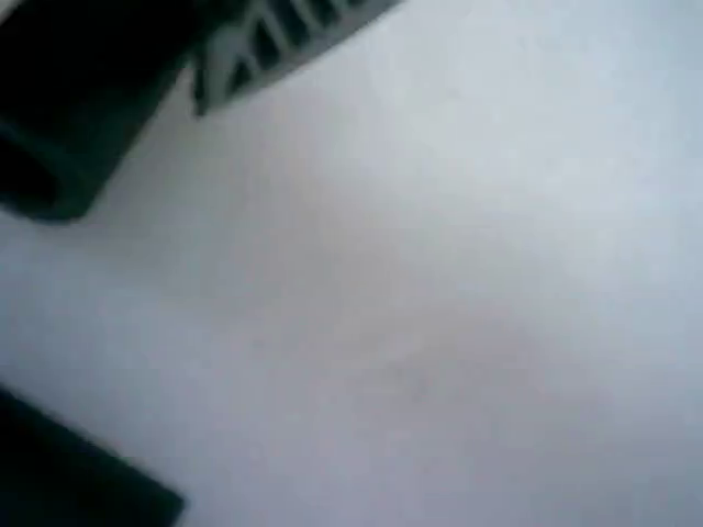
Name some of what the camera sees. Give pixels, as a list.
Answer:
- black sleeve (55,122)

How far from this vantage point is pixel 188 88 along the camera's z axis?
13.8 centimetres
